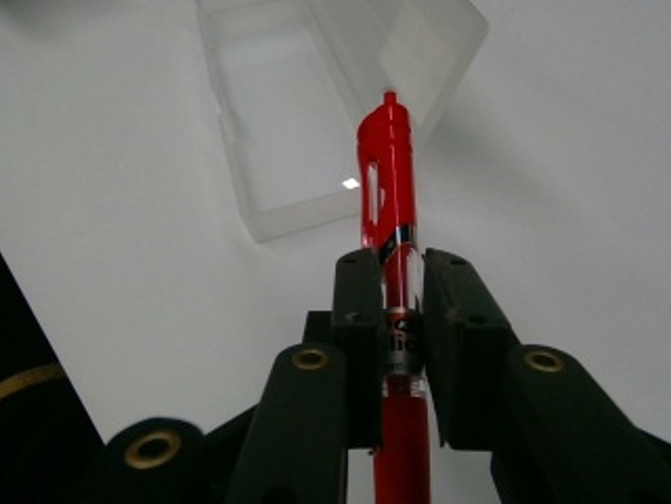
Q1. Compute the depth of the spot at column 409, row 368 in camera coordinates. (in metres)
A1. 0.086 m

Q2. Depth reading at the pen at column 388, row 179? (in metres)
A2. 0.108 m

Q3. What's the range from the camera to the spot at column 611, row 137? (in metres)
A3. 0.232 m

Q4. Need depth of the spot at column 533, row 164 from the camera. (in metres)
A4. 0.227 m

Q5. Give me the depth of the spot at column 99, row 343. (in metres)
A5. 0.195 m

Q6. i need the depth for the spot at column 298, row 43
(in metres)
A6. 0.301 m

Q7. Please compute the straight-line distance between the spot at column 99, row 343 and the spot at column 500, row 158. (in metres)
A7. 0.206 m

